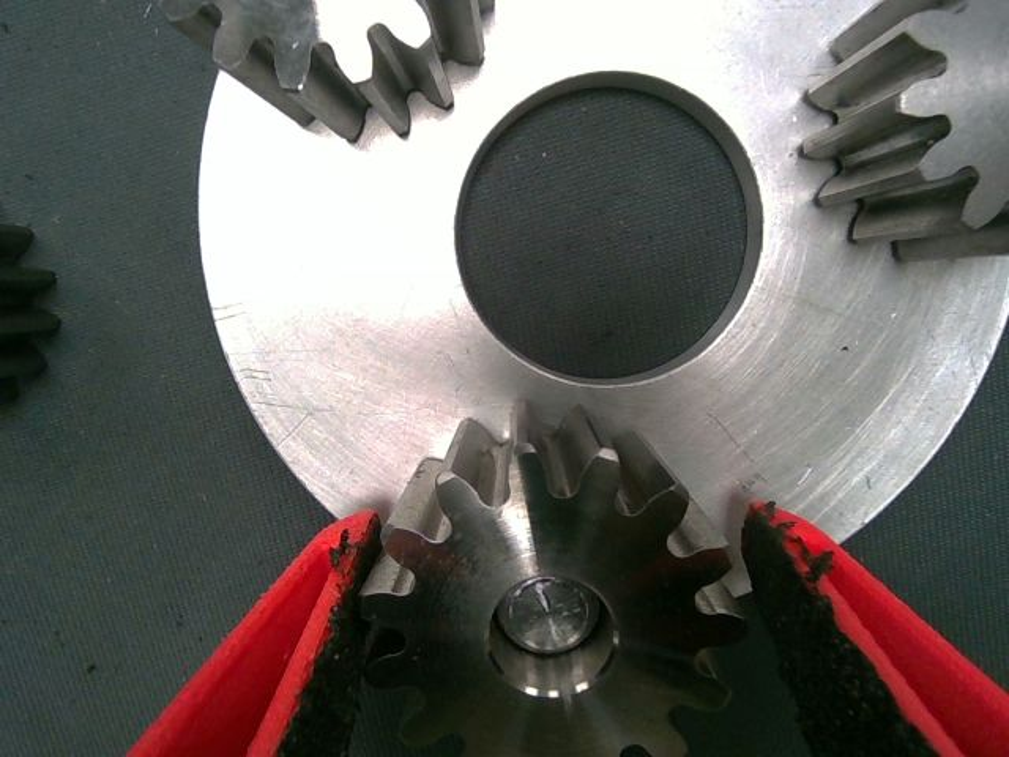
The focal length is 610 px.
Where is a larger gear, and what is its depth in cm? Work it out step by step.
Pixel: (552, 592)
Opposite edges: (368, 582), (716, 582)
Span in pixels = 716 - 368 = 348 px
Physical span: about 4.5 cm
Distance = focal length * physical span / span in pixels = 610 * 4.5 / 348 = 7.9 cm
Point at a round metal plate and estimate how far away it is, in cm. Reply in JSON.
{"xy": [845, 358], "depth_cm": 10.2}
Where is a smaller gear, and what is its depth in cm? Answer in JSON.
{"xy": [22, 322], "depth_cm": 10.2}
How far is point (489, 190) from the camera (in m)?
0.10
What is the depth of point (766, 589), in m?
0.09
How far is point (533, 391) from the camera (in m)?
0.10
